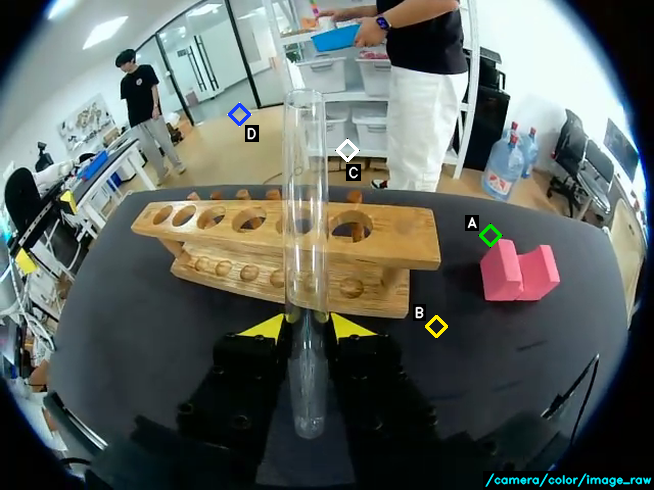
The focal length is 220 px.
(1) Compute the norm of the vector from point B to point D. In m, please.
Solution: 3.675
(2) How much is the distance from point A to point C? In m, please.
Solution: 1.356
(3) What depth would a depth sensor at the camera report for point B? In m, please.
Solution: 0.141
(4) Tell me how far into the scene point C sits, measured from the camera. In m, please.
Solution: 1.394
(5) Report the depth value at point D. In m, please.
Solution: 2.908
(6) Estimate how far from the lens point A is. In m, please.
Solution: 0.179
